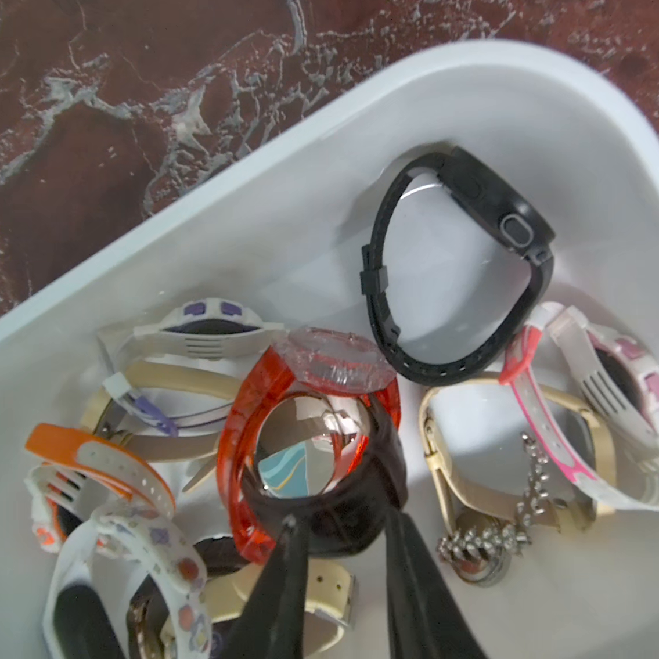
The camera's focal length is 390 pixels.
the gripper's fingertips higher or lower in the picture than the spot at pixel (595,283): lower
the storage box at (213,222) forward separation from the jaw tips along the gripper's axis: 2.1 inches
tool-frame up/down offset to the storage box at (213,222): 2.2 inches up
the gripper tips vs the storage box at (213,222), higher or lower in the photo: lower
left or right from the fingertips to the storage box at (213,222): left
